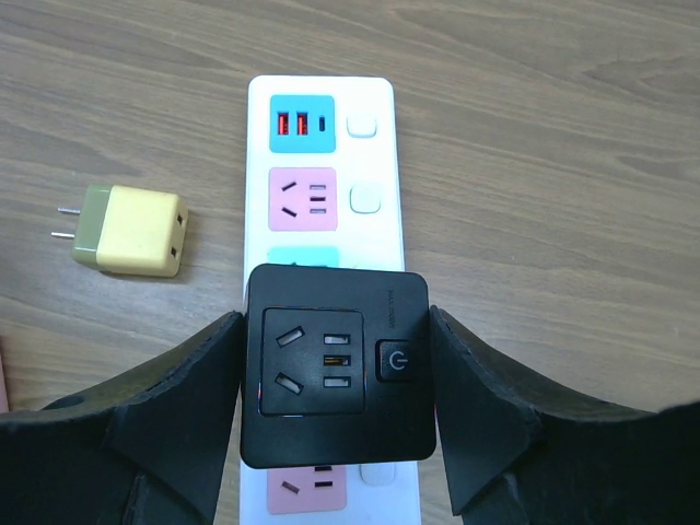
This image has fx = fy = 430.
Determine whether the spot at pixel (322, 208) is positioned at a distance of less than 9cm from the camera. No.
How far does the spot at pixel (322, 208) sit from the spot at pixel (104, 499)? 163mm.
